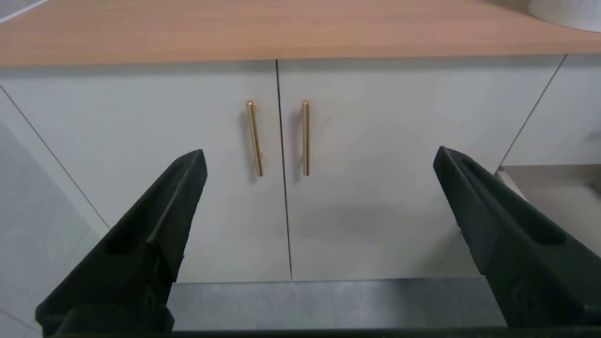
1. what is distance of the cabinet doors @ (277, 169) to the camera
It's roughly 57 cm from the lens.
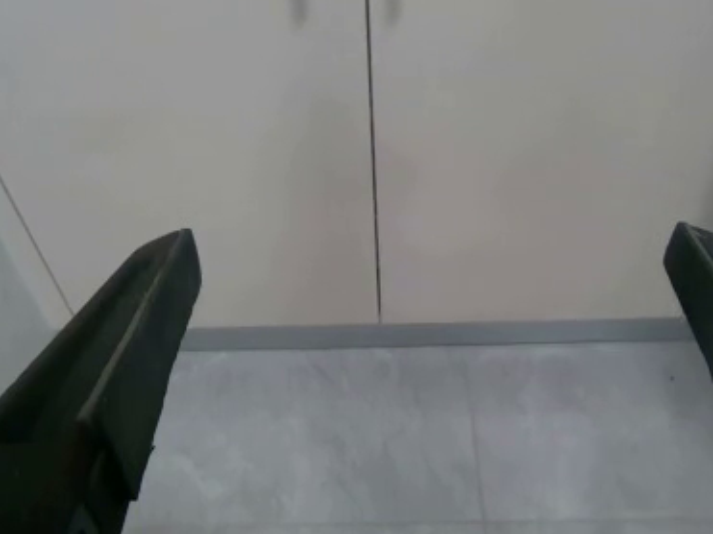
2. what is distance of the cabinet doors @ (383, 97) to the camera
It's roughly 63 cm from the lens.
